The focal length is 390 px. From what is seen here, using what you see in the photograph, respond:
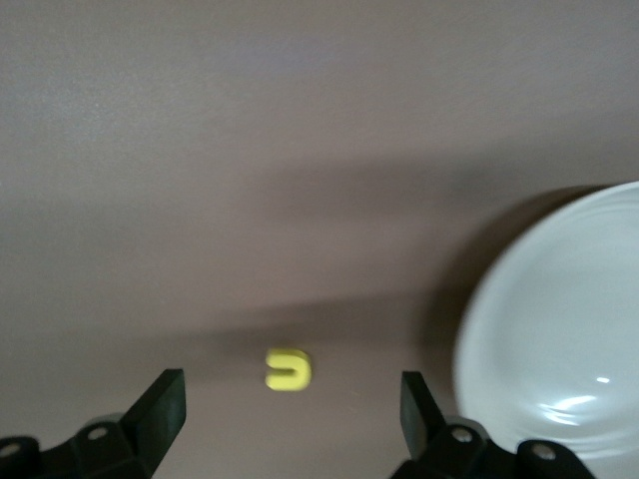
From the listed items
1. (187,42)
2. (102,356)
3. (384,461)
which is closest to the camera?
(187,42)

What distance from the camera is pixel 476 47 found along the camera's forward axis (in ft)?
0.637

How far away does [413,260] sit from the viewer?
0.221m

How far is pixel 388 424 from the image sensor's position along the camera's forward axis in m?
0.249

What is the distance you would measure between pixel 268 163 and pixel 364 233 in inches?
2.56

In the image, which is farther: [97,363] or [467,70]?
[97,363]

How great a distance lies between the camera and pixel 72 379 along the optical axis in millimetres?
230

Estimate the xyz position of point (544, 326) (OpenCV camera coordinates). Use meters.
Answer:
(0.134, 0.052, 0.231)

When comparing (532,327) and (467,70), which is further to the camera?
(532,327)

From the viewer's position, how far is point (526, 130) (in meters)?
0.205

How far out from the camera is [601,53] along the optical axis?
19.7 centimetres

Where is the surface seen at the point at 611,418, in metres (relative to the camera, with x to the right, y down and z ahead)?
(0.189, 0.116, 0.250)

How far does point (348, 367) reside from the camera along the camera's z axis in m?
0.237

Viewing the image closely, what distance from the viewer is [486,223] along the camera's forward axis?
21.7 cm

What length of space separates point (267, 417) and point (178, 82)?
0.661 ft

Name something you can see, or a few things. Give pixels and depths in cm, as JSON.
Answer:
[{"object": "beige plate", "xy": [559, 330], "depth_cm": 23.3}]

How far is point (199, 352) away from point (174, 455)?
7.7cm

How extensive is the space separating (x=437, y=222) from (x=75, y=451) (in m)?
0.185
